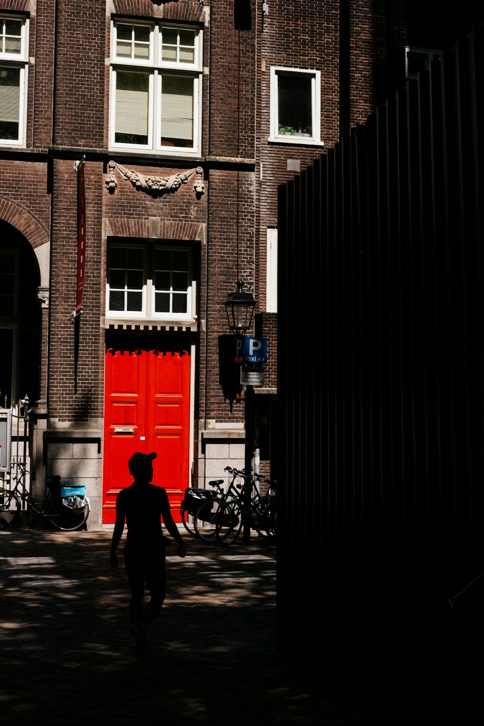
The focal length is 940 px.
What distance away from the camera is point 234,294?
15570 millimetres

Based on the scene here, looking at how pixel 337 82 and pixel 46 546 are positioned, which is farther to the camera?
pixel 337 82

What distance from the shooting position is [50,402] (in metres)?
16.8

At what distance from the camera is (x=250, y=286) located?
706 inches

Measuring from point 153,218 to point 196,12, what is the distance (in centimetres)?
405

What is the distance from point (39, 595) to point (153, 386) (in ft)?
25.9

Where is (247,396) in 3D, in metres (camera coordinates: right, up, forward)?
(0.09, -0.57, 16.00)

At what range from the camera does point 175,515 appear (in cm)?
1786

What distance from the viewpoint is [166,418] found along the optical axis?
1780cm

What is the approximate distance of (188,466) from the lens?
58.7ft

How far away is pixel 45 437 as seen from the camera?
16.8 meters

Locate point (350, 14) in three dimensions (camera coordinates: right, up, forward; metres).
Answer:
(2.25, 7.22, 19.44)

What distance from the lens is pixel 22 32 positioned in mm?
17422

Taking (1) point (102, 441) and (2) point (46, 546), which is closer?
(2) point (46, 546)

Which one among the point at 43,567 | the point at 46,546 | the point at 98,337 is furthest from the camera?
the point at 98,337

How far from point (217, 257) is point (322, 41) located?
17.9ft

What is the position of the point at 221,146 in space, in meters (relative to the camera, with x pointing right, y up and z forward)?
(-0.38, 4.14, 17.92)

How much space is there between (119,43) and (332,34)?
4644 mm

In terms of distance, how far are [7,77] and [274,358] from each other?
737cm

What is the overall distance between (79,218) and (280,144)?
4691 mm

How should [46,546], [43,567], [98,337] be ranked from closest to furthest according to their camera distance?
[43,567] < [46,546] < [98,337]

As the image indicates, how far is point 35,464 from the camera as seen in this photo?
55.8 feet

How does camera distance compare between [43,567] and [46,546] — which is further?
[46,546]
